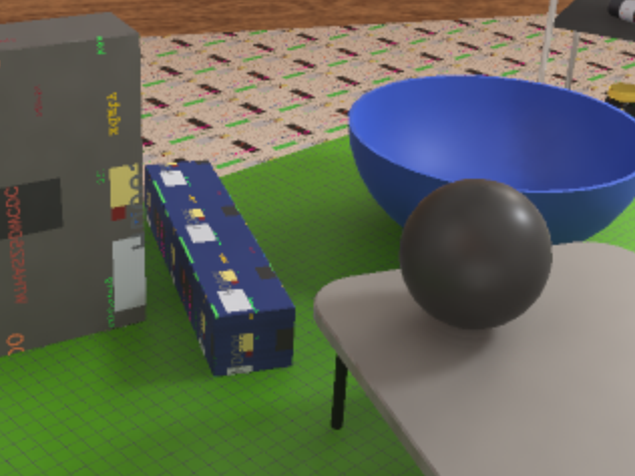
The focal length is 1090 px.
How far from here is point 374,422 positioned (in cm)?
55.1

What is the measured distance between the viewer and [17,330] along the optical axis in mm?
578

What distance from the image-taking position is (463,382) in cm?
45.7

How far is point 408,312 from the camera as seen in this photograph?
50.3 centimetres

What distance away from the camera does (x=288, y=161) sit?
0.83 m

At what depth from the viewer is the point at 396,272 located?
536 mm

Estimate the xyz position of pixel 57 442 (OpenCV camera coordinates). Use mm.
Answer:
(-125, 99, 521)

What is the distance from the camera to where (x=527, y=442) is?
42.4 centimetres

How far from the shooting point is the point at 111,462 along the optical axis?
0.51m

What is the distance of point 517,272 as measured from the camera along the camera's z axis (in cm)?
45.6
